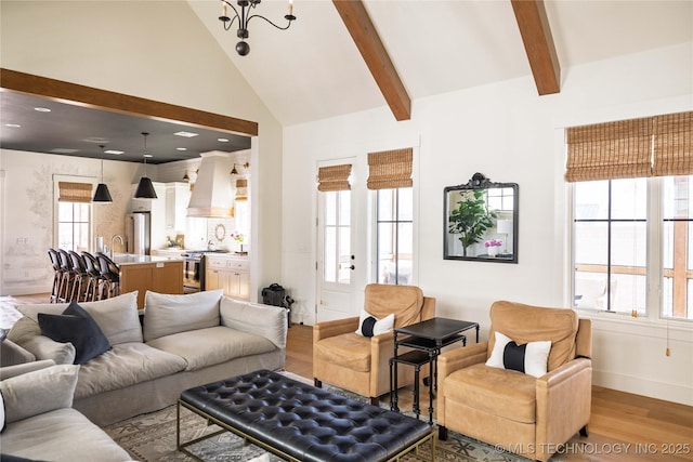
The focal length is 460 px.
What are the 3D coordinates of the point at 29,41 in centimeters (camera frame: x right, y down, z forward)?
(-293, -175, 429)

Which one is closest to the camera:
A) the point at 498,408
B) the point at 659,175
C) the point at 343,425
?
the point at 343,425

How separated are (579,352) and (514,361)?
0.45m

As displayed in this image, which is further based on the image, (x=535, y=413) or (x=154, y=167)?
(x=154, y=167)

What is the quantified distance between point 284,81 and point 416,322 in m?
3.64

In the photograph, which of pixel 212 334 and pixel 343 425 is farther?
pixel 212 334

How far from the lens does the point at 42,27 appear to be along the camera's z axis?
4371mm

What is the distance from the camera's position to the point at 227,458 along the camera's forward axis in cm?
284

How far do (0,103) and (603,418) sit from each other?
7.14 metres

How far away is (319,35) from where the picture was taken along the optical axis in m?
5.07

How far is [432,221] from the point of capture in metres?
5.16

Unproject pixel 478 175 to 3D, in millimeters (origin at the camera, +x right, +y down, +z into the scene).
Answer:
(1347, -565, 4746)

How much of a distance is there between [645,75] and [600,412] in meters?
2.75

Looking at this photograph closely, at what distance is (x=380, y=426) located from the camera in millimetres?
2312

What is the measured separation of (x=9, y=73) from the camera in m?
4.18

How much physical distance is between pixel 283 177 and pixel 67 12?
3.18 meters

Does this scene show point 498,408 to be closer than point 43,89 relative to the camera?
Yes

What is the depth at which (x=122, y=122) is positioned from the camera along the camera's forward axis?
651cm

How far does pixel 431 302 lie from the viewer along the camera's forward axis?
4102mm

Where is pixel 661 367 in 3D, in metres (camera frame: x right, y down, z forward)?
(2.58, 1.12, 3.81)

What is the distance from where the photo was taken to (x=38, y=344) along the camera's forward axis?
3.10 metres

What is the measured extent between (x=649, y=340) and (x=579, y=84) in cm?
228

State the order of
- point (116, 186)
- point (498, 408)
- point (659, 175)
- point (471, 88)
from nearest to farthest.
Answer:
1. point (498, 408)
2. point (659, 175)
3. point (471, 88)
4. point (116, 186)
